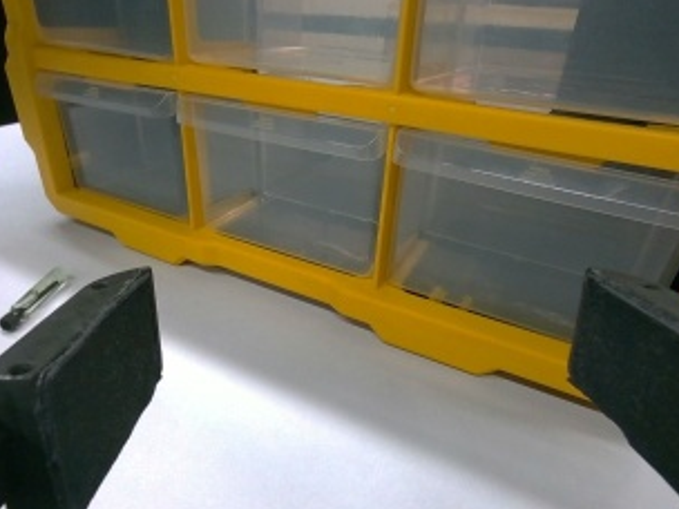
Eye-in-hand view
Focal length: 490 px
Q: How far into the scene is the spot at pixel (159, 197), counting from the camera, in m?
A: About 0.306 meters from the camera.
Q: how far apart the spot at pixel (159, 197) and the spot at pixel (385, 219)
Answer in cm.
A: roughly 15.8 centimeters
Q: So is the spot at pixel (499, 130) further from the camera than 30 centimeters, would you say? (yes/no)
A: No.
